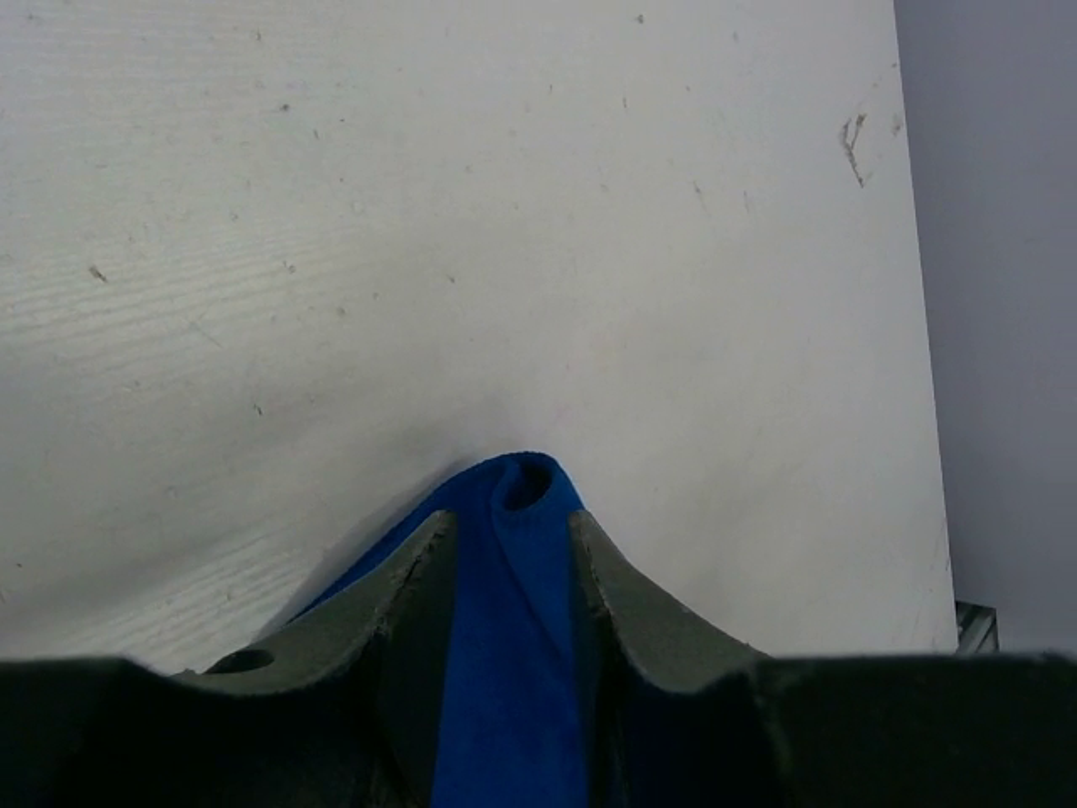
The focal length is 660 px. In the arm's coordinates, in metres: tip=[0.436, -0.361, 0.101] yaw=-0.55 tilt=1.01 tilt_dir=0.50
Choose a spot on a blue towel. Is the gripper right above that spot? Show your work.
Blue towel: at (510, 744)
Spot straight below the gripper: (357, 480)
Gap right in the image: about 0.060 m
Gap up in the image: about -0.107 m
Image right, in the arm's axes = (cos(yaw), sin(yaw)) = (cos(-0.55), sin(-0.55)) = (0.853, -0.523)
Image up, in the arm's axes = (-sin(yaw), cos(yaw)) = (0.523, 0.853)
Move = gap right * image right + gap up * image up = 0.060 * (0.853, -0.523) + (-0.107) * (0.523, 0.853) = (-0.005, -0.123) m
Goal = tip + move = (0.436, -0.361) + (-0.005, -0.123) = (0.431, -0.484) m
Length of the move = sqrt((-0.005)^2 + (-0.123)^2) = 0.123 m
Lined up (within 0.02 m)? 0.123 >= 0.02, so no
